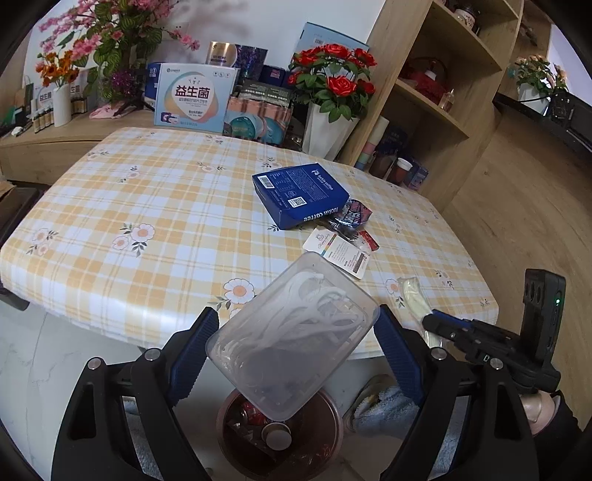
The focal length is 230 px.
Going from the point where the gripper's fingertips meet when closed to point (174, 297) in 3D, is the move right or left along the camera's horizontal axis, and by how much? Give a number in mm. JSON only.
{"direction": "left", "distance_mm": 141}

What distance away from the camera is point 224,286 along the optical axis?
0.896 ft

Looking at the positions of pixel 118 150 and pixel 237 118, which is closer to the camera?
pixel 118 150

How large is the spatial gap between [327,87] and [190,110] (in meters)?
0.445

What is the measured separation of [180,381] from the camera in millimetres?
61

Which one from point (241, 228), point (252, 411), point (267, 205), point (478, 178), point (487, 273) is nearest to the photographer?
point (241, 228)

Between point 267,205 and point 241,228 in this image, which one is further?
point 267,205

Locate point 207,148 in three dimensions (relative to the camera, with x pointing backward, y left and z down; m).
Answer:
(-0.512, 0.222, -0.247)

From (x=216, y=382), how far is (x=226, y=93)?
0.898 meters

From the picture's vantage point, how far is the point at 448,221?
84.2 centimetres

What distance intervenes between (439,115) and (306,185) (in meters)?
0.672

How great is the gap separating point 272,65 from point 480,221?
1061 mm

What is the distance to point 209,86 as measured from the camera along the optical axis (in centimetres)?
55.4

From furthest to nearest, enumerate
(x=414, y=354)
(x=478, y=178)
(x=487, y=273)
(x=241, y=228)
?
(x=478, y=178) → (x=487, y=273) → (x=241, y=228) → (x=414, y=354)

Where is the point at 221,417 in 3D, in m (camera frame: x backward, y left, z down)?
(-0.316, 0.134, 0.317)

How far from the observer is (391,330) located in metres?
0.087

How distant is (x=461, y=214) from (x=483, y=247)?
0.602 feet

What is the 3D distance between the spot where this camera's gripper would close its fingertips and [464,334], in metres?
0.166

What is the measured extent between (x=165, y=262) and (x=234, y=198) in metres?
0.185

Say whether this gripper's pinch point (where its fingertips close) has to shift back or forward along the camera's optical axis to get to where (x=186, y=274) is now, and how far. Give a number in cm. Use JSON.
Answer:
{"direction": "forward", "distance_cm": 13.5}

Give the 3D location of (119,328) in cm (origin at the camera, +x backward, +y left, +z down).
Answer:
(-19.7, 20.6, 9.7)

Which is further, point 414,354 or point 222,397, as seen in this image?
point 222,397

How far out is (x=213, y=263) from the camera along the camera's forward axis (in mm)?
290

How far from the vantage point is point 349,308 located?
0.401 feet

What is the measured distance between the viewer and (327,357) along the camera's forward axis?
0.342 ft

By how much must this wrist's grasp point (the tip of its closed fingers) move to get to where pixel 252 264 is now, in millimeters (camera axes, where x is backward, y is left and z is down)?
(-182, 58, -9)

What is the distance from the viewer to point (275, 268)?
32.2 cm
